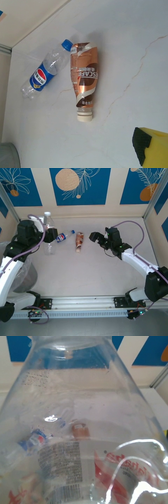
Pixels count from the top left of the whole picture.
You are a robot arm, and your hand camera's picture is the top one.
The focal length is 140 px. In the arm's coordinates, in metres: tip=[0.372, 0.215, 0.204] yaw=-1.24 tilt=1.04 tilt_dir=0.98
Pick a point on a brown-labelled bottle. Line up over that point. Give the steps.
Brown-labelled bottle: pixel (84, 78)
Spot straight below the gripper: (150, 128)
Offset right in the picture ≈ -0.091 m
Offset up in the picture ≈ 0.094 m
Picture right, in the arm's axes = (cos(yaw), sin(yaw)) = (cos(-1.24), sin(-1.24)) = (0.325, -0.946)
Picture up, in the arm's axes = (-sin(yaw), cos(yaw)) = (0.946, 0.325)
Move = offset right * picture right + offset up * picture up = -0.091 * (0.325, -0.946) + 0.094 * (0.946, 0.325) = (0.059, 0.117) m
New position = tip + move = (0.372, 0.215) + (0.059, 0.117) = (0.431, 0.332) m
Distance to move = sqrt(0.059^2 + 0.117^2) = 0.131 m
Lined up to begin with (within 0.02 m)? 0.131 >= 0.02, so no
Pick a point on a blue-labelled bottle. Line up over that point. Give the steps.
Blue-labelled bottle: pixel (43, 73)
Spot straight below the gripper: (150, 128)
Offset right in the picture ≈ -0.231 m
Offset up in the picture ≈ 0.143 m
Picture right, in the arm's axes = (cos(yaw), sin(yaw)) = (cos(-1.24), sin(-1.24)) = (0.325, -0.946)
Picture up, in the arm's axes = (-sin(yaw), cos(yaw)) = (0.946, 0.325)
Move = offset right * picture right + offset up * picture up = -0.231 * (0.325, -0.946) + 0.143 * (0.946, 0.325) = (0.060, 0.265) m
New position = tip + move = (0.372, 0.215) + (0.060, 0.265) = (0.432, 0.480) m
Distance to move = sqrt(0.060^2 + 0.265^2) = 0.272 m
Lined up to begin with (within 0.02 m)? 0.272 >= 0.02, so no
